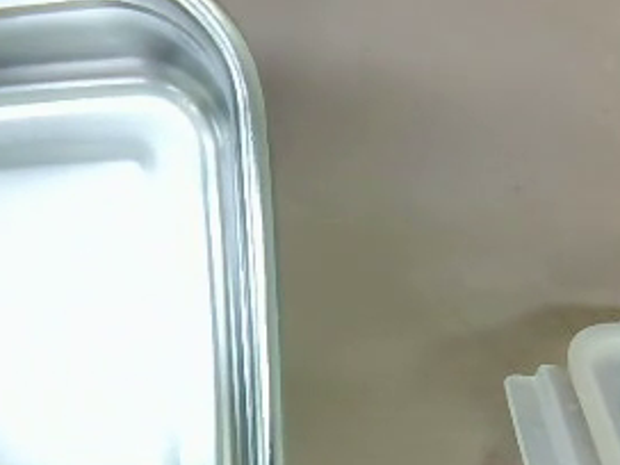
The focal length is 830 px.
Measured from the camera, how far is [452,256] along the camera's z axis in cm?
31.8

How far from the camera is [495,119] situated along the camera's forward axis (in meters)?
0.314

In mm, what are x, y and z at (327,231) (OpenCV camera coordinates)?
(7, -1, 322)

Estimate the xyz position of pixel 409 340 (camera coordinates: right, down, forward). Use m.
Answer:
(0.039, 0.041, 0.321)

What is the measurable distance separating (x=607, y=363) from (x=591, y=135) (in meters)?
0.088

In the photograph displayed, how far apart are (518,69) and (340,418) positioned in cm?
15.3

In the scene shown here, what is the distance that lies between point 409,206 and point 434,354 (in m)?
0.058

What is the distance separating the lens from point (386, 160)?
12.54 inches

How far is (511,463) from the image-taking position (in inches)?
12.58

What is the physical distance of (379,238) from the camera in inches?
12.61

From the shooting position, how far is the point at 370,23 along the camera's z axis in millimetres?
316

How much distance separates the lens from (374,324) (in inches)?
12.67

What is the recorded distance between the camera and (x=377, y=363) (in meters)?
0.323

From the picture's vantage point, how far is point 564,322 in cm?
31.6

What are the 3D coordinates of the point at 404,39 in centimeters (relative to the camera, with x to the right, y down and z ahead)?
(3.7, -7.5, 31.6)
